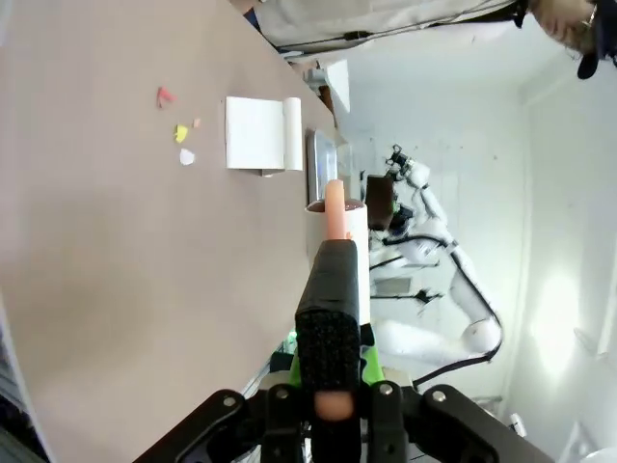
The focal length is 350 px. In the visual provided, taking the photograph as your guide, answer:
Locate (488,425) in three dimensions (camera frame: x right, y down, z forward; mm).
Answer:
(52, 54, 81)

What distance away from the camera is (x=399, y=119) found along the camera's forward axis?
12.741 ft

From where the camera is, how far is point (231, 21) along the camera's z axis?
45.6cm

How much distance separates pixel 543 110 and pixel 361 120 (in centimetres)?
213.5

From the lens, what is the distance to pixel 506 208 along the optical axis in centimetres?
361.8

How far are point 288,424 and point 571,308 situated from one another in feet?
10.965

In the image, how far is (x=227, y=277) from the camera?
18.71 inches

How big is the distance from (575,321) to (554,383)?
2.262ft

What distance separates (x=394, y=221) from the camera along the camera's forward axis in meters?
1.108

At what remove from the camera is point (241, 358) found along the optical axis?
1.679ft

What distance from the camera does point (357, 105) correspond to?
4.015 metres

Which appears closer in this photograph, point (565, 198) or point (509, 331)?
point (565, 198)

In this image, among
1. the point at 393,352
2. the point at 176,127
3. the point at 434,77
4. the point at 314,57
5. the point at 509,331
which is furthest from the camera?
the point at 509,331

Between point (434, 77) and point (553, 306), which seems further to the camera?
point (434, 77)

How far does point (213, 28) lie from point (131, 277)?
34.5 cm

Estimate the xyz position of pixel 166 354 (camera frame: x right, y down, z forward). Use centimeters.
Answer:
(-14.8, 12.3, 33.1)

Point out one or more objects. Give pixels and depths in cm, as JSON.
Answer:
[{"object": "peach handle", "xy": [335, 206], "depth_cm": 18.5}]

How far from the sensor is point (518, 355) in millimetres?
3615
